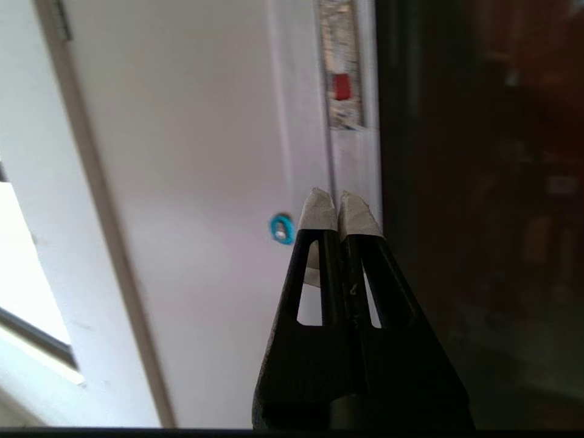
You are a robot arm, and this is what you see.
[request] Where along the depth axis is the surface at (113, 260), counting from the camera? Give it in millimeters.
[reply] 895 millimetres.
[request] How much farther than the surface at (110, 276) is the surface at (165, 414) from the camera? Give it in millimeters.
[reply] 149 millimetres.
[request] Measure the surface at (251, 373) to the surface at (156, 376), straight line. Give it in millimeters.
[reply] 360 millimetres.
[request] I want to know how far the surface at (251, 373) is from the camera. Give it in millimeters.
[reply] 781 millimetres.
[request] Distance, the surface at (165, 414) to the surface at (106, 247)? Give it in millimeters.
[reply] 495 millimetres.
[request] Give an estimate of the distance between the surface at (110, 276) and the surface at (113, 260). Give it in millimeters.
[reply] 40 millimetres.
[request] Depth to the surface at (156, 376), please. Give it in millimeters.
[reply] 1007 millimetres.
